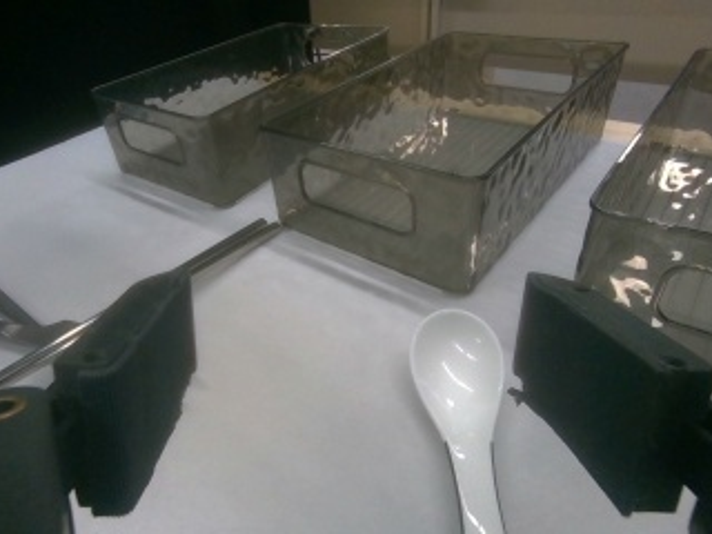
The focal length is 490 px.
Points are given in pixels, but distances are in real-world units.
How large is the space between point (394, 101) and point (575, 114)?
15.1 centimetres

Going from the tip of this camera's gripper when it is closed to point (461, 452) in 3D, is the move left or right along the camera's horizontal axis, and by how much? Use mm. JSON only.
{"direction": "right", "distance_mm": 44}

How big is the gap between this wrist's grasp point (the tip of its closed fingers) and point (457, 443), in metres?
0.120

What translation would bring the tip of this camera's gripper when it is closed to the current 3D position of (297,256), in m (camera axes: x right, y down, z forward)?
(-0.038, -0.013, 0.211)

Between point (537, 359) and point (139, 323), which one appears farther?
point (537, 359)

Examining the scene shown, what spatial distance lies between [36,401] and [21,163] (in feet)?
1.739

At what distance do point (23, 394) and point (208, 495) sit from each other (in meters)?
0.157

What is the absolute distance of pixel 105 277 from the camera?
318mm

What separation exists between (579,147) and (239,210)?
0.263 m

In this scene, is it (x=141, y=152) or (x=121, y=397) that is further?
(x=141, y=152)

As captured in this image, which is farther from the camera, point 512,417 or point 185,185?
point 185,185

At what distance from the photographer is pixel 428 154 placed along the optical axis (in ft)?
1.407

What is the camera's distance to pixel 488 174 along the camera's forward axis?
0.242 metres

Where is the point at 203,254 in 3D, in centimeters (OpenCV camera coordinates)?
(-10.6, -0.9, 32.7)

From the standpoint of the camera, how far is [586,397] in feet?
0.273

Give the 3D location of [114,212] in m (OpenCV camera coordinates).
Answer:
(-0.201, -0.046, 0.386)

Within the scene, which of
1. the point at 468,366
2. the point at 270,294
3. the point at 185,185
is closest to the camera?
the point at 468,366

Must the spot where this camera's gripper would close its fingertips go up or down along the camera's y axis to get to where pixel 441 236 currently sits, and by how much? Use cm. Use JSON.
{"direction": "up", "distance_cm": 2.3}

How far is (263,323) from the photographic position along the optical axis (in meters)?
0.276

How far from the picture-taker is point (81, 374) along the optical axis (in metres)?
0.061

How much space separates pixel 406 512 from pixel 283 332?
0.379 ft

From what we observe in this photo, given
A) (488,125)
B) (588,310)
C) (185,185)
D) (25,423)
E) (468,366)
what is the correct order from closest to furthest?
(25,423), (588,310), (468,366), (185,185), (488,125)

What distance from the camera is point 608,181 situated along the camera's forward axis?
8.97 inches

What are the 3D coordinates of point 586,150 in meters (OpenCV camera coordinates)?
(0.181, -0.092, 0.399)

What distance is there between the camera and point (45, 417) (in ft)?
0.187

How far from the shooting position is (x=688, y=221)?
0.334 metres
